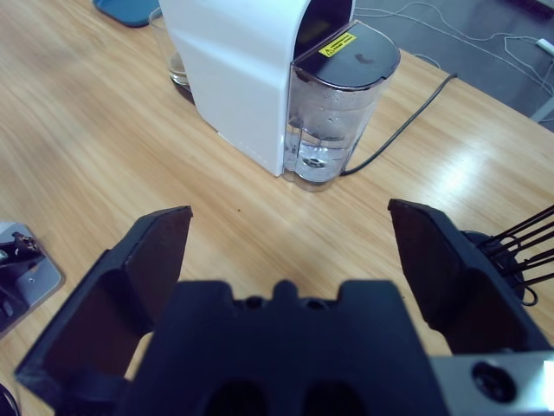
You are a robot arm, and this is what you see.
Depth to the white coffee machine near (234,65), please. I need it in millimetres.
267 mm
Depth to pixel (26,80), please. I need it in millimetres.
432 mm
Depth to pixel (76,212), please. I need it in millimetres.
328 mm
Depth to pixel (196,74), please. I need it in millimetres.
329 mm
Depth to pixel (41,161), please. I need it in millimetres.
359 mm
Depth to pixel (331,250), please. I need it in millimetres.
326 mm
